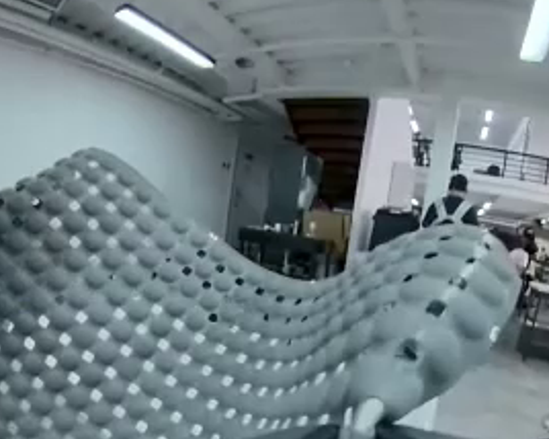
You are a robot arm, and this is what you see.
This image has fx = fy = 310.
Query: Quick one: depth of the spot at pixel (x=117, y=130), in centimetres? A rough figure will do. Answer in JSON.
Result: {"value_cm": 381}
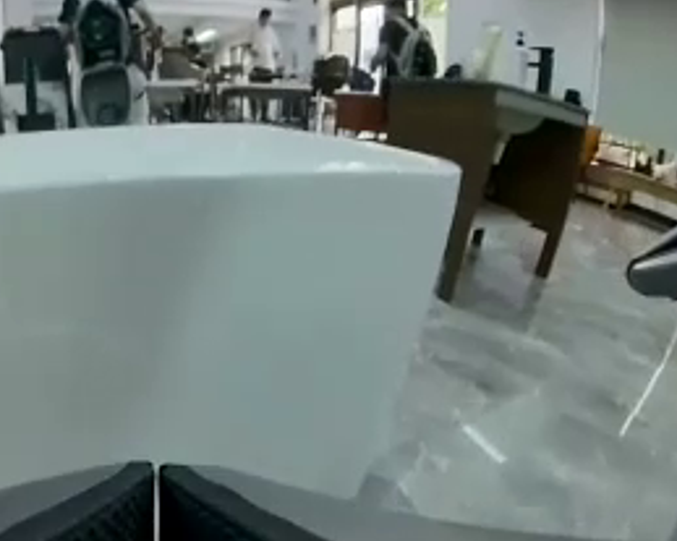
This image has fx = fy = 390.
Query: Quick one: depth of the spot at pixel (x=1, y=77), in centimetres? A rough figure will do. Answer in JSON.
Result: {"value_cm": 224}
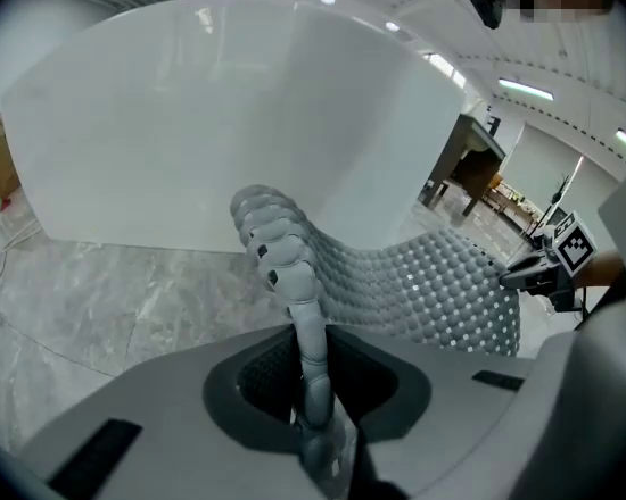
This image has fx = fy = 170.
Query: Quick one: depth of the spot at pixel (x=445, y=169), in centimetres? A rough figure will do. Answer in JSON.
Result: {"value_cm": 99}
